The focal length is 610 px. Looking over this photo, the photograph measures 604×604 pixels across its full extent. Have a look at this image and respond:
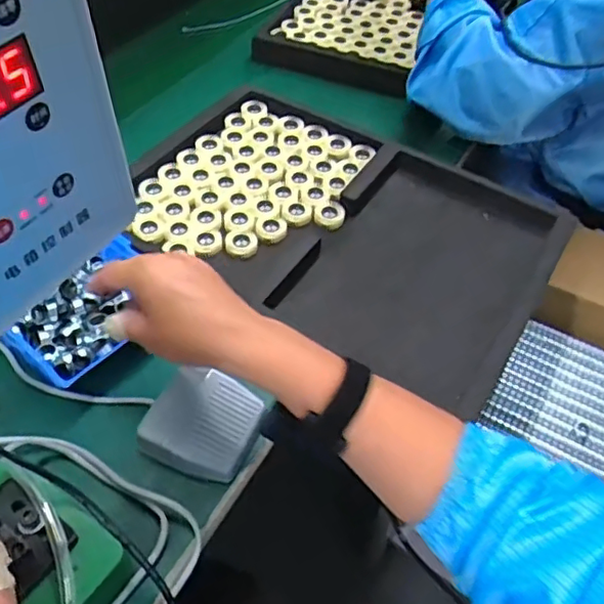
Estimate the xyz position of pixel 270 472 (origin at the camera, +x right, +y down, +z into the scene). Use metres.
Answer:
(-0.067, 0.366, 1.308)

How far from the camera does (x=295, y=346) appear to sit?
396mm

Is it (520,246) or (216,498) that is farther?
(520,246)

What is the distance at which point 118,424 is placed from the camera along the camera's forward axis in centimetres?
50.7

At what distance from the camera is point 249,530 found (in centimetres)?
128.6

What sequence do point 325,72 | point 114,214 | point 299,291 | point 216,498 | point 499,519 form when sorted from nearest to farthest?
point 114,214, point 499,519, point 216,498, point 299,291, point 325,72

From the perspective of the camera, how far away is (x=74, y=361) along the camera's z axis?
1.698 feet

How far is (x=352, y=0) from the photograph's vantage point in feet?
3.165

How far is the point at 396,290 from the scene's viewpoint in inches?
23.83

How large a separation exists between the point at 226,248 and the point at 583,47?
0.428 meters

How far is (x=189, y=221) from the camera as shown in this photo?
0.634 metres

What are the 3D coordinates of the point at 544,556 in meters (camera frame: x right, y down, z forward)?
(0.133, 0.140, 0.335)

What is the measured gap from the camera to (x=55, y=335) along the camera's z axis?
1.745ft

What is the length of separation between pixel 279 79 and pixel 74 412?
57.0cm

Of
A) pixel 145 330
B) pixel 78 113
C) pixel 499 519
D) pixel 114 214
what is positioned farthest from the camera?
pixel 145 330

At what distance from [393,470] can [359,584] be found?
92.9 centimetres

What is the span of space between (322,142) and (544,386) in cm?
41.4

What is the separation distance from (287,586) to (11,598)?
40.05 inches

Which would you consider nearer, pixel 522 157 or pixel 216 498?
pixel 216 498

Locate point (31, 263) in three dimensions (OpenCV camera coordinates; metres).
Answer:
(-0.104, -0.015, 0.235)

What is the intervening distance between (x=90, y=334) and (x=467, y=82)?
19.51 inches

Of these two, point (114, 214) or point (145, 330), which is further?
point (145, 330)

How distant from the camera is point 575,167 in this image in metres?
0.844
